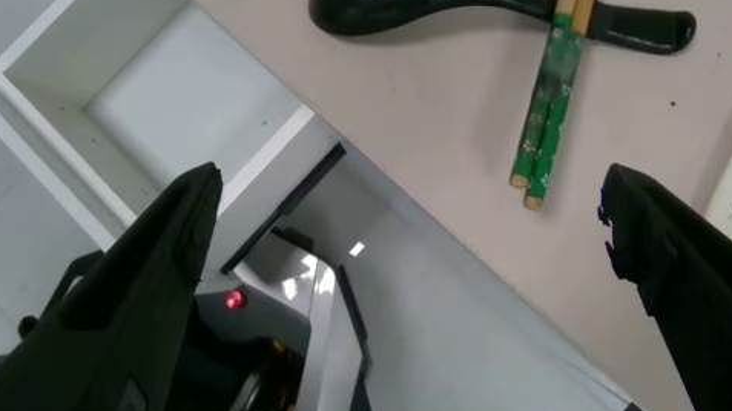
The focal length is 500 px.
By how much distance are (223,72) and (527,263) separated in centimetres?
57.6

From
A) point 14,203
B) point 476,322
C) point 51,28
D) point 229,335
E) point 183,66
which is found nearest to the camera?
point 51,28

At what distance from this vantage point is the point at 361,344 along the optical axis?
80.8 centimetres

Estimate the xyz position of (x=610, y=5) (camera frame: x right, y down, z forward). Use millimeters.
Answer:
(104, -85, 206)

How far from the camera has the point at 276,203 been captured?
61.6 cm

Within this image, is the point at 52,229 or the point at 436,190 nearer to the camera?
the point at 436,190

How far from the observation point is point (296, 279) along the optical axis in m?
0.783

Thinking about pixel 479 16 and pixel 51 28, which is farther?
pixel 51 28

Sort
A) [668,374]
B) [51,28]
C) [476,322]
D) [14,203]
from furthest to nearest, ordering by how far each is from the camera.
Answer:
[14,203], [476,322], [51,28], [668,374]

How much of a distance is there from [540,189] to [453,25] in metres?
0.090

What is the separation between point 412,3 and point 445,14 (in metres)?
0.026

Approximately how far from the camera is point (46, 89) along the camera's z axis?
2.072ft

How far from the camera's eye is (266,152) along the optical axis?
51.2 centimetres

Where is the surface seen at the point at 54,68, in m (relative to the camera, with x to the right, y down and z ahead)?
(-0.379, -0.168, 0.618)

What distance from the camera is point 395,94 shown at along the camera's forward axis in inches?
8.82

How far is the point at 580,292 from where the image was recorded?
0.674 feet

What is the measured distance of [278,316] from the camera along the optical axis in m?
0.781

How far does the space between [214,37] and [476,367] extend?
72.7cm

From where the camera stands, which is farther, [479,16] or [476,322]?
[476,322]

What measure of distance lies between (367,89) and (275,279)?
23.60 inches

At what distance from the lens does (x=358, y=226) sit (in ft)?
3.260

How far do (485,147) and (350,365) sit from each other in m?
0.625

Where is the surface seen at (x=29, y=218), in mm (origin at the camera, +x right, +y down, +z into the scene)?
(-721, 28, 1098)
